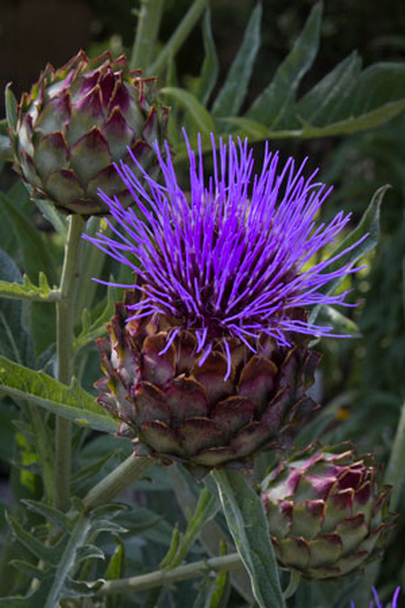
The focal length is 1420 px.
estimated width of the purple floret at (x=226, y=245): 106 millimetres.
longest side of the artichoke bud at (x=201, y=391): 85 millimetres.
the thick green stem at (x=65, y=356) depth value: 625 millimetres.
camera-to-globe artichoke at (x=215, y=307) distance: 586 millimetres.
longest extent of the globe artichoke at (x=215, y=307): 135 millimetres.
